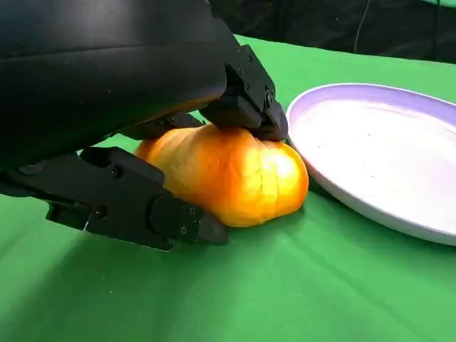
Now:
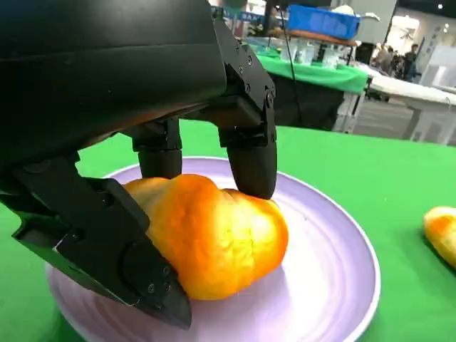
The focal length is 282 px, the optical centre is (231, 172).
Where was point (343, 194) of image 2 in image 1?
out of view
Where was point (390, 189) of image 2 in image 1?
out of view
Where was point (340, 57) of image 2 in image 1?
out of view
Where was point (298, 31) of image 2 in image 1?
out of view
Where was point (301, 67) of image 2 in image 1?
out of view
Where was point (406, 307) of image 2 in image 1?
out of view
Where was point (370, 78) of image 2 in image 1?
out of view
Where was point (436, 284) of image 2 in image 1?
out of view
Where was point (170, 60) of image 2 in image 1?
on the gripper
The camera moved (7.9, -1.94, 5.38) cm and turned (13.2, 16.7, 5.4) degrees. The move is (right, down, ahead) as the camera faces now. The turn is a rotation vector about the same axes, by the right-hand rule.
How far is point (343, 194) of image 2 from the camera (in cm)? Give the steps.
Same point in image 1: out of view, so can't triangulate
Depth by eye ≈ 29.6 cm
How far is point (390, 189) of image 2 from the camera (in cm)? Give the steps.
Same point in image 1: out of view, so can't triangulate
Depth by eye ≈ 32.6 cm
